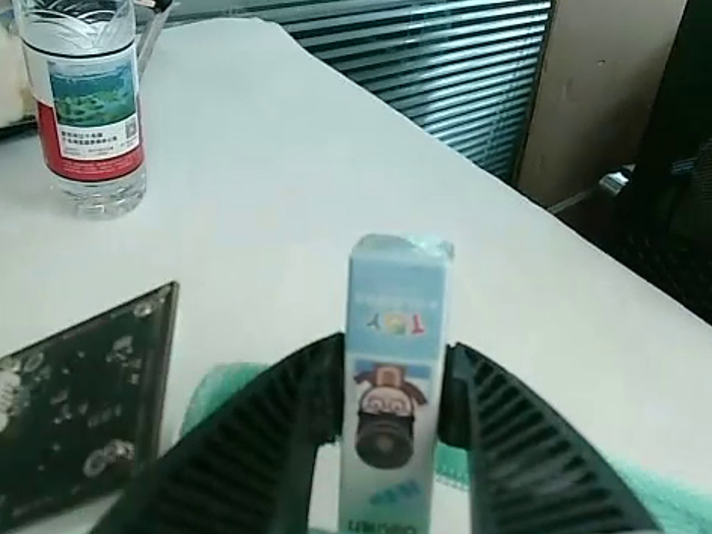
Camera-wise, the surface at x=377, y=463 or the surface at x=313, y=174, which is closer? surface at x=377, y=463
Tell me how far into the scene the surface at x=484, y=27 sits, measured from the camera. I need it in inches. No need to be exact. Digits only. 42
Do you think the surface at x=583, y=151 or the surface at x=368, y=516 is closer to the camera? surface at x=368, y=516
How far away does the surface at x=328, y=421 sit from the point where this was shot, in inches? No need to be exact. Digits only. 5
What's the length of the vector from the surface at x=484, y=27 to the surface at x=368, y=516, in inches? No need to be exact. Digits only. 41
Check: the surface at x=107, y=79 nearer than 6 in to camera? No.
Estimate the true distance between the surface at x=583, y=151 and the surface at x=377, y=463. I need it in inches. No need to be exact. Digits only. 47
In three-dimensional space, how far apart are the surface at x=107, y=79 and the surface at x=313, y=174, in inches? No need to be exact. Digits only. 8
